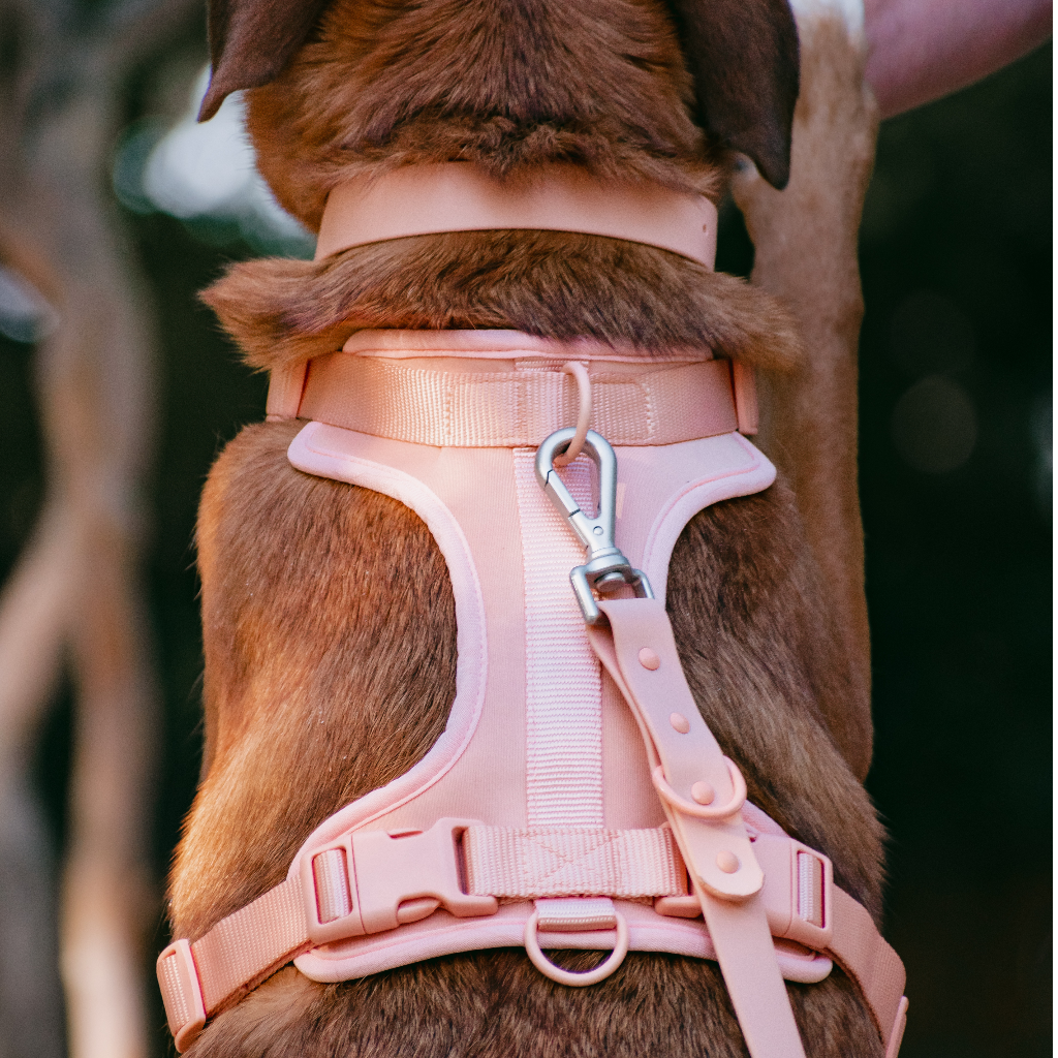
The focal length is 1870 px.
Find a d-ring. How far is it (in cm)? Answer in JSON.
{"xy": [569, 973], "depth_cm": 66.7}
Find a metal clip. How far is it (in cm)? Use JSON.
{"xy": [591, 528], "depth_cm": 71.2}
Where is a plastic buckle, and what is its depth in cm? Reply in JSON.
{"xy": [387, 880], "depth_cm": 66.8}
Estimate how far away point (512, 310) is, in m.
0.779
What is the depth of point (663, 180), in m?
0.817
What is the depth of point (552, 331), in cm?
77.8
